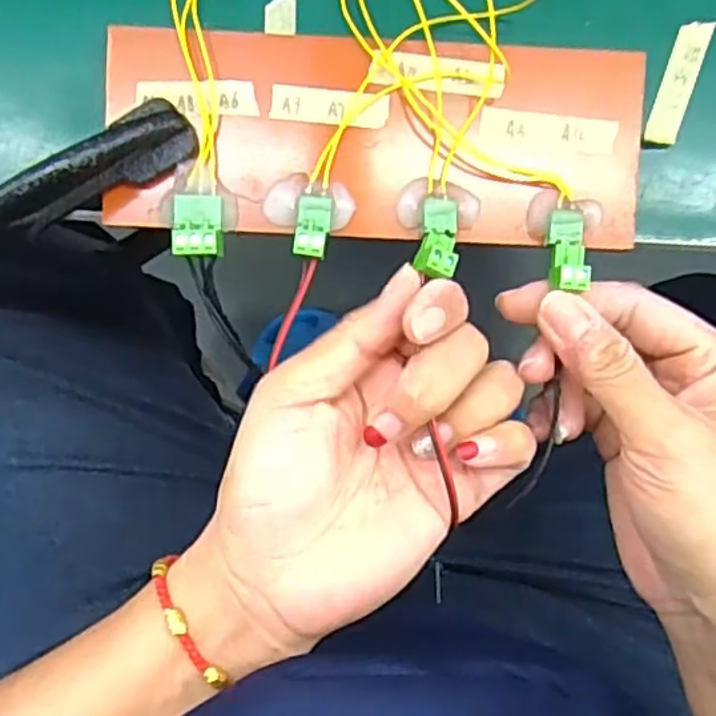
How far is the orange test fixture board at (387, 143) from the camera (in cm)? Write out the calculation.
Endpoints: (104, 120), (639, 147)
Physical size ≈ 19.9 cm
Size in pixels = √((639 - 104)² + (147 - 120)²) = 536 px
Focal length ≈ 760 px
Depth = focal length × physical size / size in pixels = 760 × 19.9 / 536 = 28.2 cm
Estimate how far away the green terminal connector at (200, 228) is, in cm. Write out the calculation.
Endpoints: (196, 193), (196, 256)
Physical size ≈ 2.3 cm
Size in pixels = 256 - 193 = 63 px
Depth = focal length × physical size / size in pixels = 760 × 2.3 / 63 = 27.7 cm
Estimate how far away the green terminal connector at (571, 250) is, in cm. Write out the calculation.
Endpoints: (568, 207), (572, 292)
Physical size ≈ 3.1 cm
Size in pixels = √((572 - 568)² + (292 - 207)²) = 85 px
Depth = focal length × physical size / size in pixels = 760 × 3.1 / 85 = 27.7 cm
